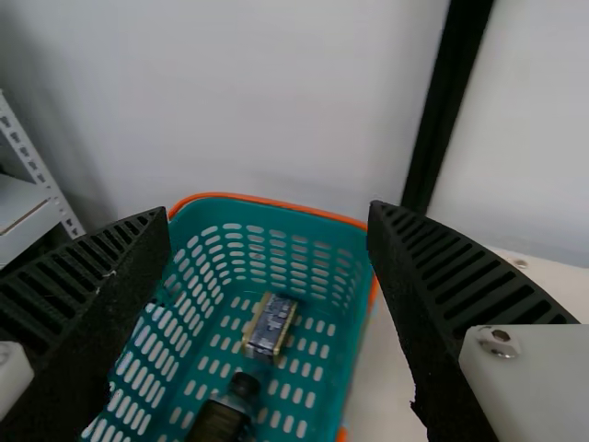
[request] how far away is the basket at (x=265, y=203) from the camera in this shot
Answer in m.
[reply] 0.50 m.
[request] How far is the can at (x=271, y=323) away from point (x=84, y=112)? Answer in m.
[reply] 0.54 m.
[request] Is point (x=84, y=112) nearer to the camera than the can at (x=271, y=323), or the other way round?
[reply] The can at (x=271, y=323).
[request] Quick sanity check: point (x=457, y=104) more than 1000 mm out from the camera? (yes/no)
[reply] No.
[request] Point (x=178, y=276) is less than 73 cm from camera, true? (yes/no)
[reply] Yes.
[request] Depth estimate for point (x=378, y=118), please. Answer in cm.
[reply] 48 cm.
